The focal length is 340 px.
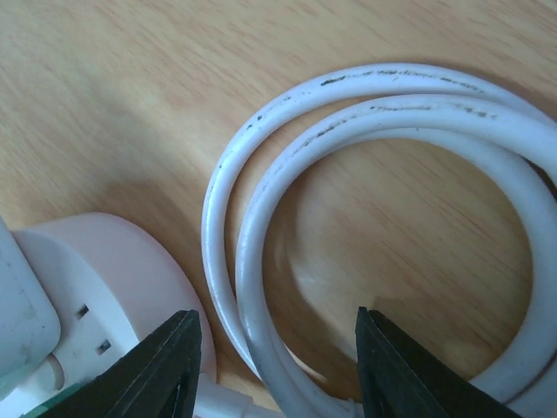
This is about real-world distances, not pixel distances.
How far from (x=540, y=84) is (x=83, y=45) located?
14.2 cm

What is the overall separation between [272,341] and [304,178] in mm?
47

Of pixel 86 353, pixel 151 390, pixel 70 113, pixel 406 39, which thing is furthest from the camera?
pixel 70 113

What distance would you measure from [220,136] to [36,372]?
10.0cm

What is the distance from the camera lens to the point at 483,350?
0.086 m

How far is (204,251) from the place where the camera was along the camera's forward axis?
106 mm

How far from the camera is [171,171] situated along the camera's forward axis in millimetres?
117

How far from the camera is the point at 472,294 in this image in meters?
0.085

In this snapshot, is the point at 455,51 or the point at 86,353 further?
the point at 86,353

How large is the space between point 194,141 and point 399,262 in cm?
7.2

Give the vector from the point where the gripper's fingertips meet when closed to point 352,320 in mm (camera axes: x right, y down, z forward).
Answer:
(22, -1, 3)

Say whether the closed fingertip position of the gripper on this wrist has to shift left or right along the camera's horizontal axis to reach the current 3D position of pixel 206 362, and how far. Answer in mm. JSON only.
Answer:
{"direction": "left", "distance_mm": 24}

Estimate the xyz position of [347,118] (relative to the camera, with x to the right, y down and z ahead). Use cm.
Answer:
(1.6, -2.0, 7.8)

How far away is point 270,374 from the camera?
94 millimetres

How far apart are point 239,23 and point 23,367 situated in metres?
0.118

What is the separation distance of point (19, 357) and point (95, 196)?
61 millimetres

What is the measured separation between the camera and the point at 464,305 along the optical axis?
0.281ft

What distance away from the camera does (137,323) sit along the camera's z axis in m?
0.098

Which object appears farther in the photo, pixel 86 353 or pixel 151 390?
pixel 86 353

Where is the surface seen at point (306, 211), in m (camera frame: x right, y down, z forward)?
(0.009, 0.001, 0.097)

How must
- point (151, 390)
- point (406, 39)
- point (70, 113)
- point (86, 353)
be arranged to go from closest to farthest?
point (151, 390)
point (406, 39)
point (86, 353)
point (70, 113)

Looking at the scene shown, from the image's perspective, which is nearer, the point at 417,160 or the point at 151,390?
the point at 151,390

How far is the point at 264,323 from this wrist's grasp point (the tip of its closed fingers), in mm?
4

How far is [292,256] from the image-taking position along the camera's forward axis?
0.339 feet

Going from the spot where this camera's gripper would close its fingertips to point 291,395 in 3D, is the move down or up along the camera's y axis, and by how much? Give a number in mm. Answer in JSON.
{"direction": "down", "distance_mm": 19}

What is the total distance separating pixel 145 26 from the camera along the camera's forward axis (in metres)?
0.112

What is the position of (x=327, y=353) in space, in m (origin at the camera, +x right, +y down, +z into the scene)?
(0.016, 0.045, 0.104)
